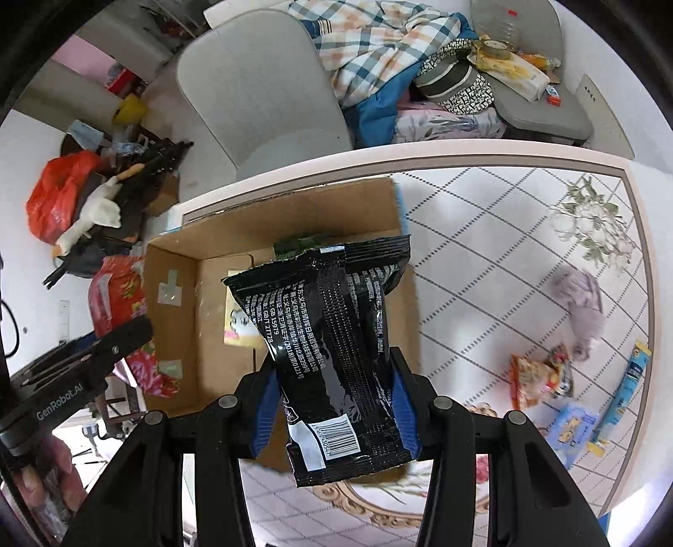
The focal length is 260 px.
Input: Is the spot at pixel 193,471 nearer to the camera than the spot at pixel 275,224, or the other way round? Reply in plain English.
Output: The spot at pixel 275,224 is closest.
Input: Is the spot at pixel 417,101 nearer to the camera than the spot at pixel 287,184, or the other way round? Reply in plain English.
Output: The spot at pixel 287,184 is closest.
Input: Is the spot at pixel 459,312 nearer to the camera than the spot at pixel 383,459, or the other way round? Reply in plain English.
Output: The spot at pixel 383,459 is closest.
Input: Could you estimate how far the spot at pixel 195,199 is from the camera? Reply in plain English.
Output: It's roughly 16.1 inches from the lens.
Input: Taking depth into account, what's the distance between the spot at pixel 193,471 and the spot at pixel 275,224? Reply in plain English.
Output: Looks like 19.0 inches.
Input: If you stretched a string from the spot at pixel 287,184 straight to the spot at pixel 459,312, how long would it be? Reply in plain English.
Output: Straight line: 11.1 inches.
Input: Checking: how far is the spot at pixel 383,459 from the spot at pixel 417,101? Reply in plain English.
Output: That's roughly 36.8 inches.
